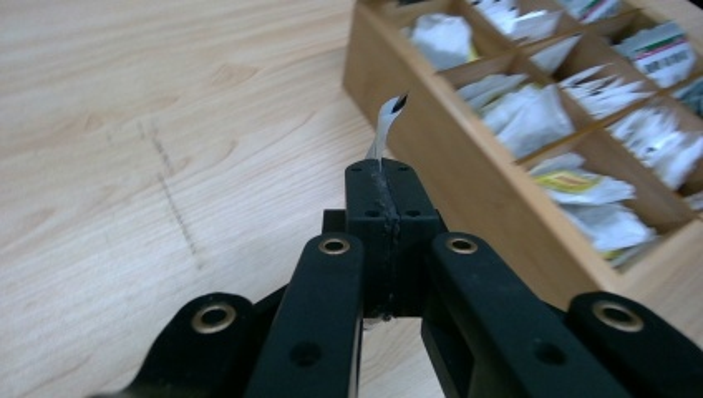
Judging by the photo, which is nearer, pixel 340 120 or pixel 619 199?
pixel 619 199

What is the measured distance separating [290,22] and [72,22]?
18.0 cm

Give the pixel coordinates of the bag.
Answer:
(385, 125)

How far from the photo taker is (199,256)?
0.21 meters

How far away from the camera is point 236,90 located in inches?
11.09

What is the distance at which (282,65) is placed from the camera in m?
0.30

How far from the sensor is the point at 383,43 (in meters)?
0.23

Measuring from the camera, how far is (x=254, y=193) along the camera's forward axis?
0.24m

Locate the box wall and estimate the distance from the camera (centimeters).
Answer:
(415,108), 22.4 centimeters

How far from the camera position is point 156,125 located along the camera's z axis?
0.26 metres

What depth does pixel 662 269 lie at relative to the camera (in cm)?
16.5

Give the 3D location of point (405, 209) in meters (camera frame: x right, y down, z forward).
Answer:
(0.013, 0.003, 0.090)

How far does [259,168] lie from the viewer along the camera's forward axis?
24.9 cm

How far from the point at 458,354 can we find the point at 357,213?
39 millimetres

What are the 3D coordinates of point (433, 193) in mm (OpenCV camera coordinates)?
(55, -4, 241)

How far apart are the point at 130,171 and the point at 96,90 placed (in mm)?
81

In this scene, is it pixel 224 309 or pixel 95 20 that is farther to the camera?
pixel 95 20

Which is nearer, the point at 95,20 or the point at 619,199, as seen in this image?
the point at 619,199

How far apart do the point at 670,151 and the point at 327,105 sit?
0.23 m
